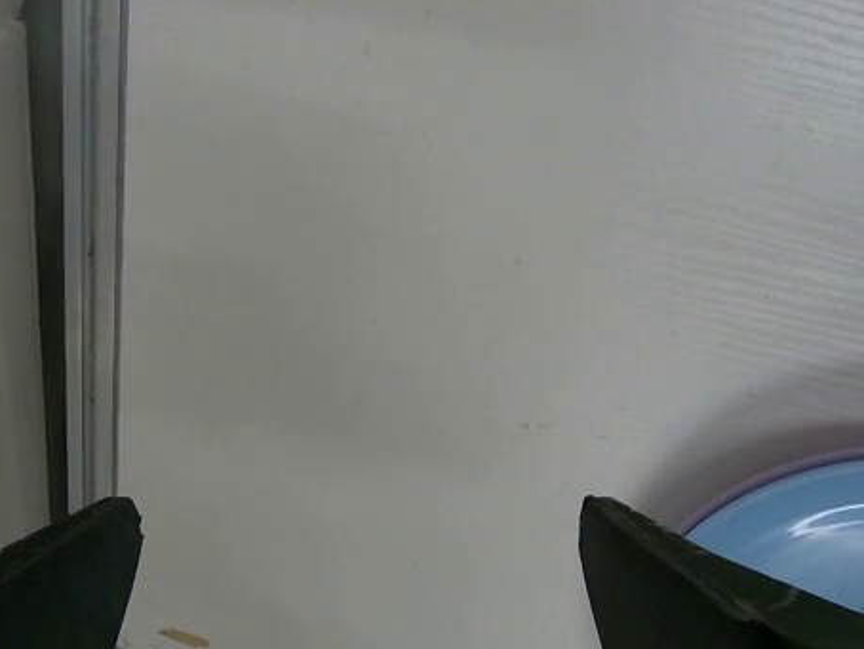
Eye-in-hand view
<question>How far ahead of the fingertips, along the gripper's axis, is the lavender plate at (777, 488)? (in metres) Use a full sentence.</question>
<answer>Moving straight along its axis, the tool tip reaches the level of the lavender plate at (777, 488) after 0.088 m.</answer>
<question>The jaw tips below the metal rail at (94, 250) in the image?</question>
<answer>Yes.</answer>
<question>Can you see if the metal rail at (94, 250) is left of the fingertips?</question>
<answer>Yes</answer>
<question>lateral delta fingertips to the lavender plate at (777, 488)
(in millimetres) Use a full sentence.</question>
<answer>The sideways correction needed to align the end effector with the lavender plate at (777, 488) is 165 mm to the right.</answer>
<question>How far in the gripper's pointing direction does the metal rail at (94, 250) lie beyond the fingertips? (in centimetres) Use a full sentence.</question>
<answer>Only counting the approach direction, the metal rail at (94, 250) is forward of the fingertip plane by 21.5 cm.</answer>
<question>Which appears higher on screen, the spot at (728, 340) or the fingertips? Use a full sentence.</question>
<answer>In the frame, the spot at (728, 340) appears higher than the fingertips.</answer>
